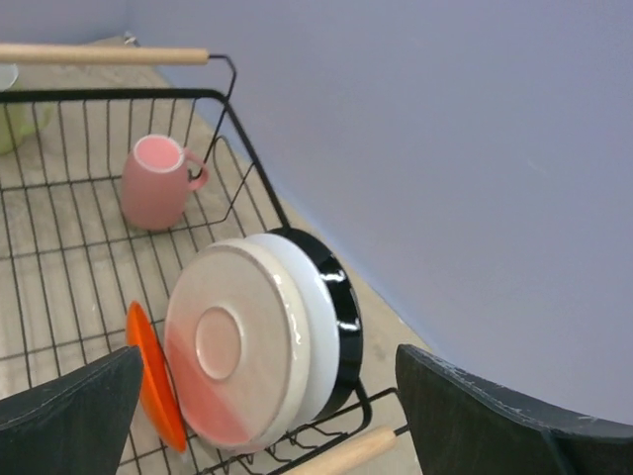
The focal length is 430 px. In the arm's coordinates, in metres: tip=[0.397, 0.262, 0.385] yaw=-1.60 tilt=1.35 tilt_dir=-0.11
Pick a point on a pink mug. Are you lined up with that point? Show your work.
Pink mug: pixel (156, 183)
Spot straight below the gripper: (158, 474)
Gap right in the image ≈ -0.050 m
Gap up in the image ≈ 0.282 m
Image right, in the arm's axes = (cos(yaw), sin(yaw)) = (cos(-1.60), sin(-1.60)) = (-0.029, -1.000)
Image up, in the arm's axes = (-sin(yaw), cos(yaw)) = (1.000, -0.029)
Move = gap right × image right + gap up × image up = -0.050 × (-0.029, -1.000) + 0.282 × (1.000, -0.029) = (0.283, 0.042) m
Goal = tip + move = (0.397, 0.262) + (0.283, 0.042) = (0.680, 0.304) m
Length of the move = √(0.283² + 0.042²) = 0.286 m
Lined up (within 0.02 m)? 0.286 ≥ 0.02, so no
